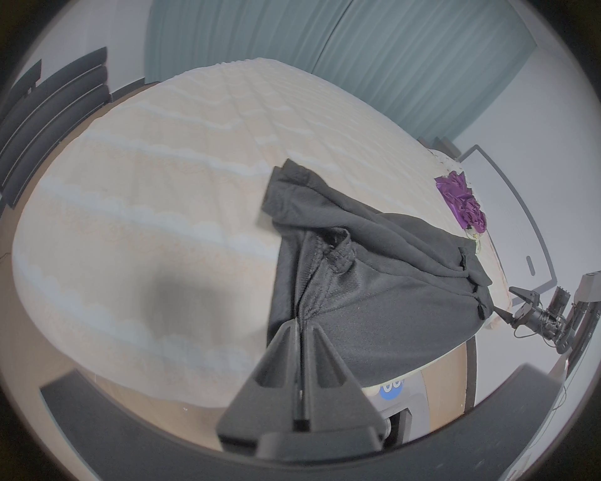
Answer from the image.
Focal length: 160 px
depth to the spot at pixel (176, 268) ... 0.086 m
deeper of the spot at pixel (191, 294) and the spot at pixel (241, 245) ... the spot at pixel (241, 245)
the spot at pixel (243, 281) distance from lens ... 0.101 m
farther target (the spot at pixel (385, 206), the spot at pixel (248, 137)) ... the spot at pixel (385, 206)
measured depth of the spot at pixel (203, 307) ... 0.083 m
